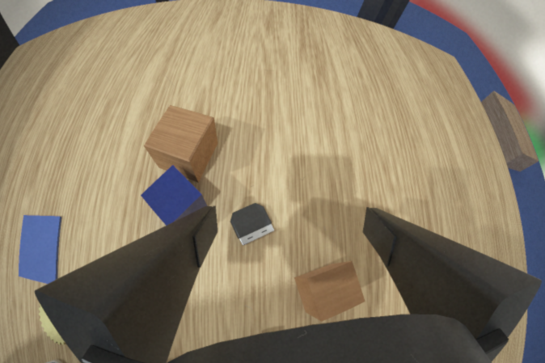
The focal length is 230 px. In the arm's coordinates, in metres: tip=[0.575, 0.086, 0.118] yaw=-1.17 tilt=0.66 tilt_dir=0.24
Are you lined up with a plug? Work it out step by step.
Plug: at (251, 223)
Going straight down, the gripper lands at: (274, 239)
Error right in the image ~ -0.021 m
Error up in the image ~ 0.012 m
Image right, in the arm's axes = (cos(yaw), sin(yaw)) = (cos(-1.17), sin(-1.17)) = (0.390, -0.921)
Image up, in the arm's axes = (-sin(yaw), cos(yaw)) = (0.921, 0.390)
Move = error right * image right + error up * image up = -0.021 * (0.390, -0.921) + 0.012 * (0.921, 0.390) = (0.003, 0.024) m
Target = tip + move = (0.575, 0.086) + (0.003, 0.024) = (0.578, 0.110) m
Distance to move = sqrt(0.003**2 + 0.024**2) = 0.024 m
Lined up (within 0.02 m)? 0.024 >= 0.02, so no
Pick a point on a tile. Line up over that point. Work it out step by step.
Tile: at (40, 248)
Going straight down, the gripper lands at: (274, 239)
Error right in the image ~ -0.253 m
Error up in the image ~ -0.036 m
Image right, in the arm's axes = (cos(yaw), sin(yaw)) = (cos(-1.17), sin(-1.17)) = (0.390, -0.921)
Image up, in the arm's axes = (-sin(yaw), cos(yaw)) = (0.921, 0.390)
Move = error right * image right + error up * image up = -0.253 * (0.390, -0.921) + (-0.036) * (0.921, 0.390) = (-0.132, 0.219) m
Target = tip + move = (0.575, 0.086) + (-0.132, 0.219) = (0.443, 0.305) m
Distance to move = sqrt((-0.132)**2 + 0.219**2) = 0.256 m
Lined up before moving (within 0.02 m)? 0.256 >= 0.02, so no
